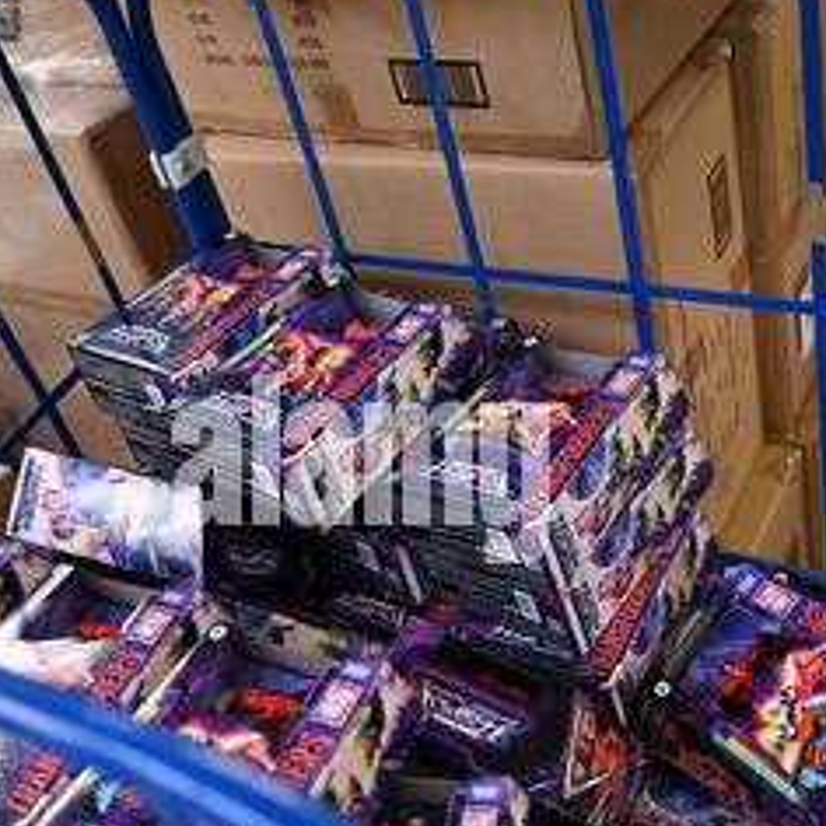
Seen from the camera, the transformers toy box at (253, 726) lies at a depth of 1.3 m.
